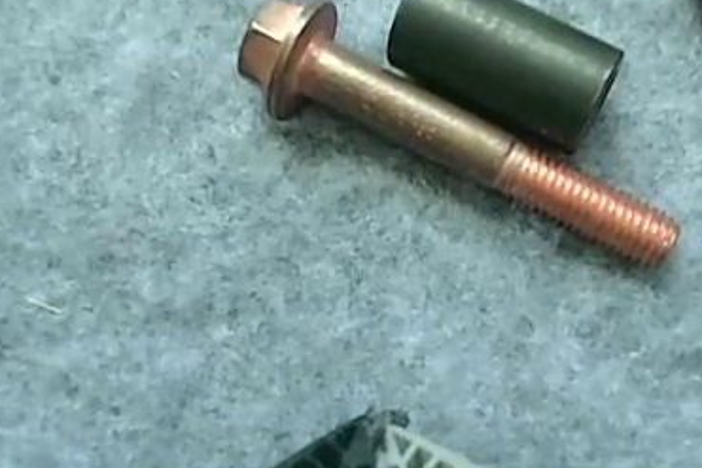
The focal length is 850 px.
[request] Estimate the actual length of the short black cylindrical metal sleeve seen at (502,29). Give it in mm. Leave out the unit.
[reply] 35
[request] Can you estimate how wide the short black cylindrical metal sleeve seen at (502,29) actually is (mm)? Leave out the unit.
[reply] 18
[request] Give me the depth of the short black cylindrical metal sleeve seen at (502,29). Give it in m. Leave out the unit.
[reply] 0.132
